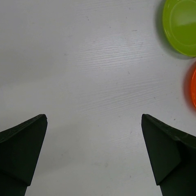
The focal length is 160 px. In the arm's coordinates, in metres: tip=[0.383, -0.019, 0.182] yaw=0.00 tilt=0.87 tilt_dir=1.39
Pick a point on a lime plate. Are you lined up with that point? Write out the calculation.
Lime plate: at (192, 24)
Where the gripper would land if lowered vertically: (78, 105)
Error right in the picture ≈ 0.250 m
Error up in the picture ≈ 0.174 m
Picture right, in the arm's axes = (cos(yaw), sin(yaw)) = (cos(0.00), sin(0.00)) = (1.000, 0.000)
Picture up, in the arm's axes = (-sin(yaw), cos(yaw)) = (0.000, 1.000)
Move = error right × picture right + error up × picture up = 0.250 × (1.000, 0.000) + 0.174 × (0.000, 1.000) = (0.250, 0.174) m
New position = tip + move = (0.383, -0.019) + (0.250, 0.174) = (0.633, 0.155) m
Length of the move = √(0.250² + 0.174²) = 0.305 m
Lined up (within 0.02 m)? 0.305 ≥ 0.02, so no
